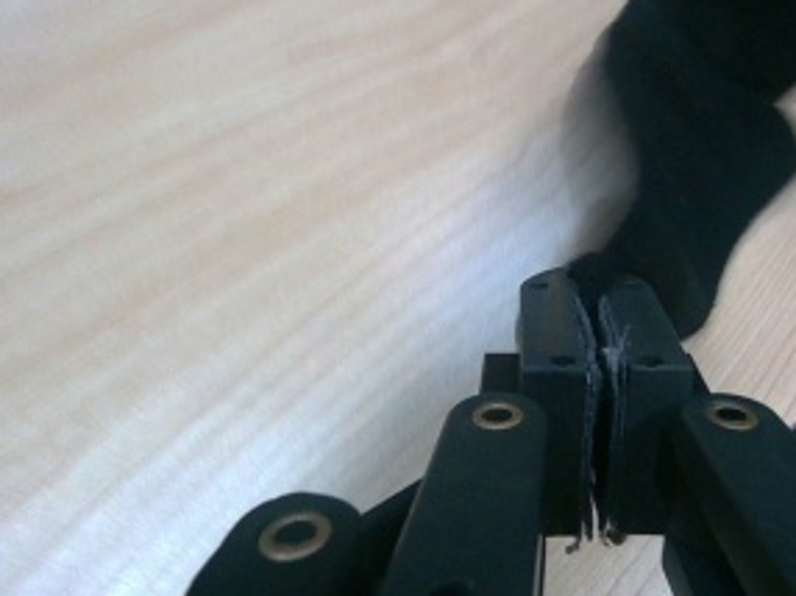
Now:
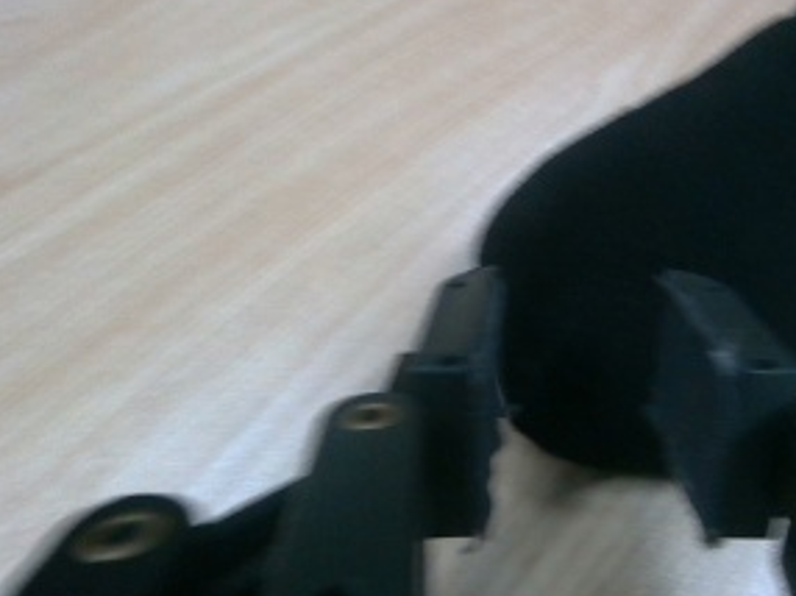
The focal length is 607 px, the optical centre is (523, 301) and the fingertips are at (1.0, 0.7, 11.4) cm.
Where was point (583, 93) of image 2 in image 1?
[515, 154]
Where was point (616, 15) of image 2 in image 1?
[547, 93]
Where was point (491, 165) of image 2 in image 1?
[436, 207]
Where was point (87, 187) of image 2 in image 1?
[82, 204]
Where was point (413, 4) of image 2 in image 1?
[379, 71]
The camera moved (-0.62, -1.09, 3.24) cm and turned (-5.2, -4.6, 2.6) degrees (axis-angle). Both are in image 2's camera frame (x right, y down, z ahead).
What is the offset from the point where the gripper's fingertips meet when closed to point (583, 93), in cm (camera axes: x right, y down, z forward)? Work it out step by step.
In image 1: (515, 154)
Lens distortion: small
With the camera's turn undone = (515, 154) rotated by (5.2, 4.6, -2.6) degrees = (556, 93)
Disparity in x = 556 − 583 = -27 px
Pixels from centre = 556 − 523 = 33 px
Depth = (focal length × move right − pixels from centre × move ahead) / disparity = (607 × (-0.62) − 33 × 3.24) / (-27) = (-376.34 − 106.92) / (-27) = -483.26 / (-27) = 17.9 cm
Right of the camera = (x − centre x) × depth / focal length = (583 − 523) × 17.9 / 607 = 1.8 cm
Down from the camera = (y − centre y) × depth / focal length = (93 − 301) × 17.9 / 607 = -6.1 cm
Offset = (right, down, depth) − fingertips = (1.8, -6.1, 17.9) − (1.0, 0.7, 11.4) = (0.8, -6.8, 6.5) cm
Between the fingers? no
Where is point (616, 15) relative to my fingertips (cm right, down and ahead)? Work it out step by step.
In image 1: (547, 93)
Lens distortion: small
With the camera's turn undone = (547, 93) rotated by (5.2, 4.6, -2.6) degrees = (587, 26)
Disparity in x = 587 − 616 = -29 px
Pixels from centre = 587 − 523 = 64 px
Depth = (focal length × move right − pixels from centre × move ahead) / disparity = (607 × (-0.62) − 64 × 3.24) / (-29) = (-376.34 − 207.36) / (-29) = -583.7 / (-29) = 20.1 cm
Right of the camera = (x − centre x) × depth / focal length = (616 − 523) × 20.1 / 607 = 3.1 cm
Down from the camera = (y − centre y) × depth / focal length = (15 − 301) × 20.1 / 607 = -9.5 cm
Offset = (right, down, depth) − fingertips = (3.1, -9.5, 20.1) − (1.0, 0.7, 11.4) = (2.1, -10.2, 8.7) cm
Between the fingers? no
